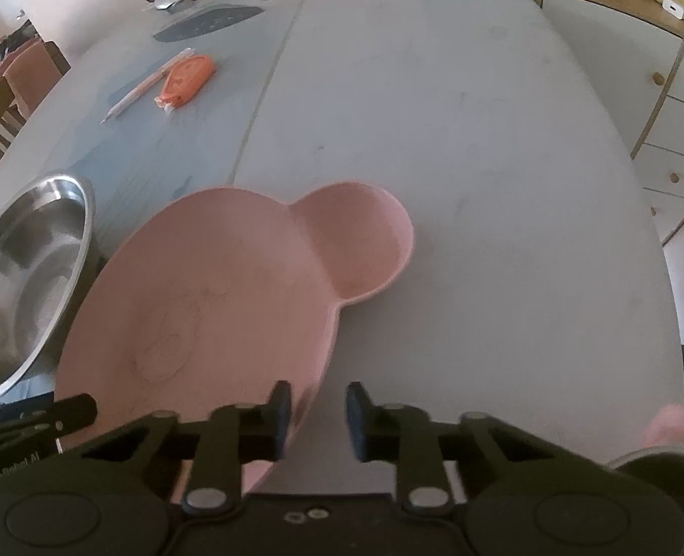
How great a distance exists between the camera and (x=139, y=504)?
0.154 ft

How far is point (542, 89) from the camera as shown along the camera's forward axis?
271 millimetres

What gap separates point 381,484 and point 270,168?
21.6 cm

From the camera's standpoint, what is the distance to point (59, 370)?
16.0cm

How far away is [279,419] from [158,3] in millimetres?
790

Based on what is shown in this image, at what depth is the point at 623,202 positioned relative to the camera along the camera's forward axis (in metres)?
0.211

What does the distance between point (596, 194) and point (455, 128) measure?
11.4cm

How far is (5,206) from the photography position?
0.228 m

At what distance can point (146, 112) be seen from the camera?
13.17 inches

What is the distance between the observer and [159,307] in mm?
198

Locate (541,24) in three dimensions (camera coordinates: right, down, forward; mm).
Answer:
(246, -312, 333)

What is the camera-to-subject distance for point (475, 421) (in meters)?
0.084

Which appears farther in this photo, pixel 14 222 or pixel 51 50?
pixel 51 50

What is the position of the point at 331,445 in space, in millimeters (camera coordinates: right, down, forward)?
(-4, 82, 172)

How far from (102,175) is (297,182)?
0.668 ft

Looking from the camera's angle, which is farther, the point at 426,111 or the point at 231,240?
the point at 426,111

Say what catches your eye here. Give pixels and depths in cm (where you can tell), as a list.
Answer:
- plate (226,301): 19.6 cm
- drawer cabinet (682,124)
- bowl (24,281): 25.4 cm

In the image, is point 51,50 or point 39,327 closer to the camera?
point 39,327
